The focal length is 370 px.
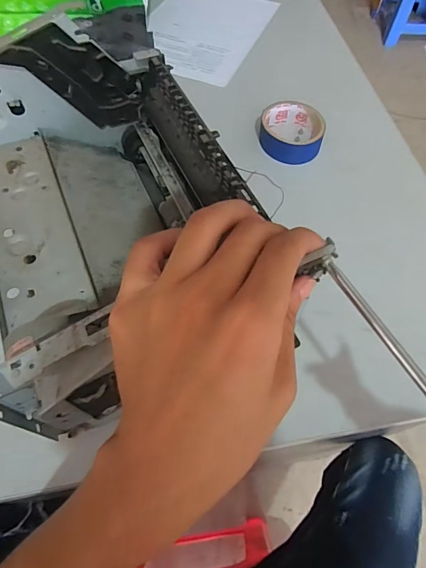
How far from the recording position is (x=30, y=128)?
391mm

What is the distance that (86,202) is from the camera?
369 mm

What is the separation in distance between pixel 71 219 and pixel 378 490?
542 millimetres

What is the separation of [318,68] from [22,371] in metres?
0.592

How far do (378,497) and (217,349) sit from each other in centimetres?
52.1

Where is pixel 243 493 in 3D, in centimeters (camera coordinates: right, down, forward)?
(8.0, 53.8, 98.2)

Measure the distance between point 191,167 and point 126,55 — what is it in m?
0.139

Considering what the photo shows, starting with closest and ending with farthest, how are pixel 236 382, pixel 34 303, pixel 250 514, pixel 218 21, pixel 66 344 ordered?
pixel 236 382 → pixel 66 344 → pixel 34 303 → pixel 218 21 → pixel 250 514

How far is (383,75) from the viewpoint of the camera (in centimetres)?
194.1

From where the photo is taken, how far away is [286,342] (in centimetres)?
18.1

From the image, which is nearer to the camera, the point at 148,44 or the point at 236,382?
the point at 236,382

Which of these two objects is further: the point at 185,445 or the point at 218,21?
the point at 218,21

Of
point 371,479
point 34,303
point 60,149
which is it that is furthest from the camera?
point 371,479

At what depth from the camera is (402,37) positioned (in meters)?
2.105

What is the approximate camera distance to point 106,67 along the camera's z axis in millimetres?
372

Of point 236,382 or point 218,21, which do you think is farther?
point 218,21

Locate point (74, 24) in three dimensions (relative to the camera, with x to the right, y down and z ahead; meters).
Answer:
(-0.126, -0.235, 0.337)

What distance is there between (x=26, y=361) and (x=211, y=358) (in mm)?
106

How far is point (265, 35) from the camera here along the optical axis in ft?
2.116

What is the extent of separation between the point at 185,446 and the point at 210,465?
1.3cm

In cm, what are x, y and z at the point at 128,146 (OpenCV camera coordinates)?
(-10.1, -16.7, 45.2)

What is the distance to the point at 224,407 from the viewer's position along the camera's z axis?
148mm

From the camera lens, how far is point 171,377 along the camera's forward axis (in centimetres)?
15.6
